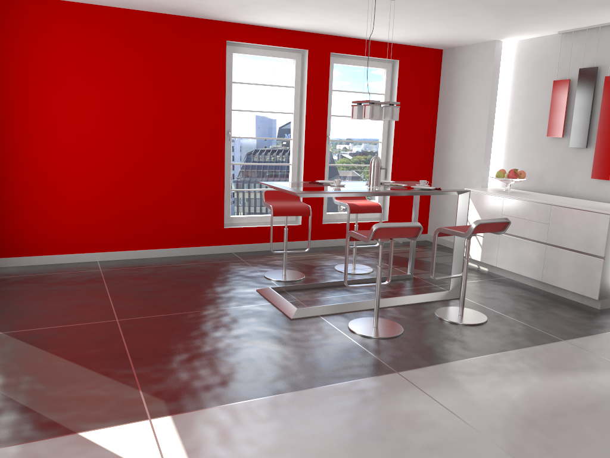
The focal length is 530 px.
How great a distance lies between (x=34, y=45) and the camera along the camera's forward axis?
16.6 ft

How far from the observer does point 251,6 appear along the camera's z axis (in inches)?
198

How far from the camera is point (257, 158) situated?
6360 millimetres

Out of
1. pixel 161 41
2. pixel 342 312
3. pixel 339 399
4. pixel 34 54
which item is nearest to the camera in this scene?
pixel 339 399

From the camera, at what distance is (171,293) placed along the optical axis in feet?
15.3

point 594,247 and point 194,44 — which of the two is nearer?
point 594,247

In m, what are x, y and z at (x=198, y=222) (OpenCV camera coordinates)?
(-1.23, -0.07, 6.06)

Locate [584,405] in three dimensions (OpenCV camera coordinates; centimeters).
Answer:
(158, 99, 298)

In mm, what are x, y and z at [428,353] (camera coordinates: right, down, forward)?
(837, 850, 3596)

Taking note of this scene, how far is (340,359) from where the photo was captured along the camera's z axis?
3.45 meters

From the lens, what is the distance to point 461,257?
4798 millimetres

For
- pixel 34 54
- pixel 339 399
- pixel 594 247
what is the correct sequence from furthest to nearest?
pixel 34 54
pixel 594 247
pixel 339 399

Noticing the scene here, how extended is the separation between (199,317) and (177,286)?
0.86 m

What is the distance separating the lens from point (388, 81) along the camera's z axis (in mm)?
6916

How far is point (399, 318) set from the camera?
4.26 meters

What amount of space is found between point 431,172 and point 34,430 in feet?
19.6

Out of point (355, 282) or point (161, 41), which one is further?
point (161, 41)

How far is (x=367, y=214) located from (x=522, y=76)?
8.27ft

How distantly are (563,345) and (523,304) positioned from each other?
0.94m

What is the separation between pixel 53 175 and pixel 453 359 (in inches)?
166

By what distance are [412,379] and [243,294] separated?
1.96m

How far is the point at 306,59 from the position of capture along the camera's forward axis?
6.30 metres

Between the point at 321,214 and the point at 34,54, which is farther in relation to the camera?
the point at 321,214
